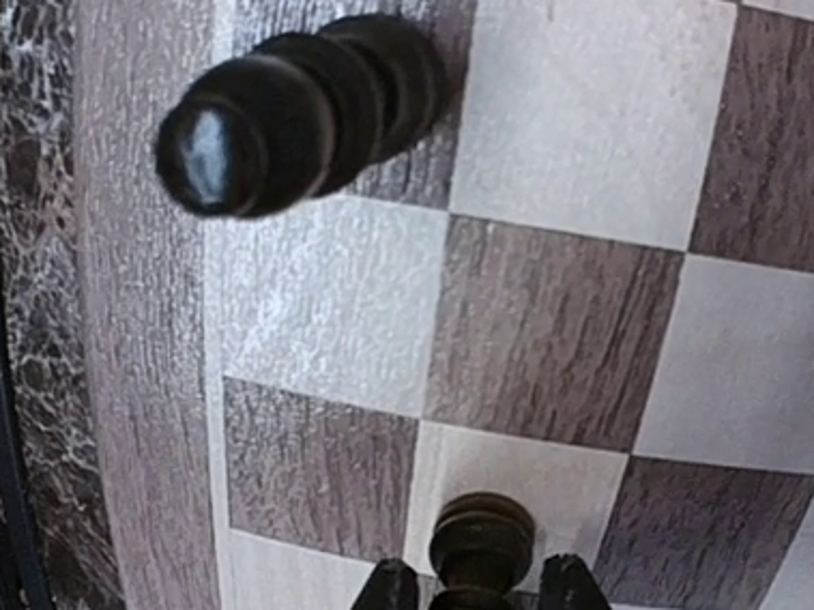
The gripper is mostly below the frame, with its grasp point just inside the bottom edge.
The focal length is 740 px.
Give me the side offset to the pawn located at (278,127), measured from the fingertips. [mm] 14 mm to the left
